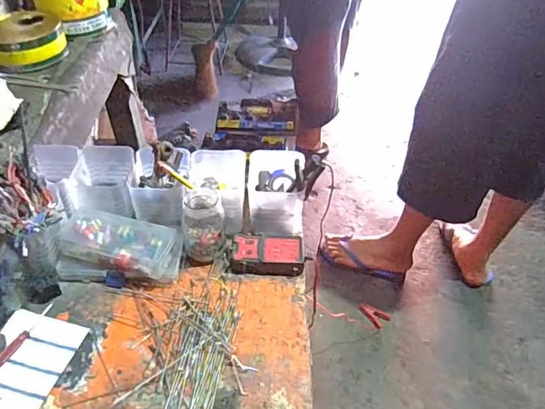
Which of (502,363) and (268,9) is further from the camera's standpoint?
(268,9)

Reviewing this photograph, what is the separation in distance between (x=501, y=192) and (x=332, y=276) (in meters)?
0.47

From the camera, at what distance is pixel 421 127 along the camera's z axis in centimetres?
104.6

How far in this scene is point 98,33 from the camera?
3.646 feet

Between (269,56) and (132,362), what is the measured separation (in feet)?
6.02

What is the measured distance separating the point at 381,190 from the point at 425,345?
563mm

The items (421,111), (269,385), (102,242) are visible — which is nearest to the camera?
(269,385)

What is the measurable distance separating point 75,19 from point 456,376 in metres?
1.22

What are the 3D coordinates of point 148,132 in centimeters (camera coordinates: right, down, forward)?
(-43.2, -25.0, 165.2)

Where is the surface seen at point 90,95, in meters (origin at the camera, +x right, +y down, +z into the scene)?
(-0.388, -0.233, 1.005)

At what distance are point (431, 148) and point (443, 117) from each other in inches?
3.00

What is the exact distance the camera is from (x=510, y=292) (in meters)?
1.31

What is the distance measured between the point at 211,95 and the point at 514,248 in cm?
122.5

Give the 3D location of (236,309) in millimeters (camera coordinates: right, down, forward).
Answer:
(-49, 144, 651)

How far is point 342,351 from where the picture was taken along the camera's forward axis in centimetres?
113.8

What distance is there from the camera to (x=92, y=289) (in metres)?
0.67

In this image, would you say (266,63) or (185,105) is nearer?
(185,105)

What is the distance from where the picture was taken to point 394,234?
1.26m

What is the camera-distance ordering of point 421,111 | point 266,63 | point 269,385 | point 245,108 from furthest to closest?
point 266,63 → point 245,108 → point 421,111 → point 269,385

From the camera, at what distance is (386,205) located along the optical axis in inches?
60.21

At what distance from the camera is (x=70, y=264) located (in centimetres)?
68.3

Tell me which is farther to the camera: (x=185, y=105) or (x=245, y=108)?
(x=185, y=105)

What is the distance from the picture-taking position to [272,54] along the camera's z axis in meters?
2.20
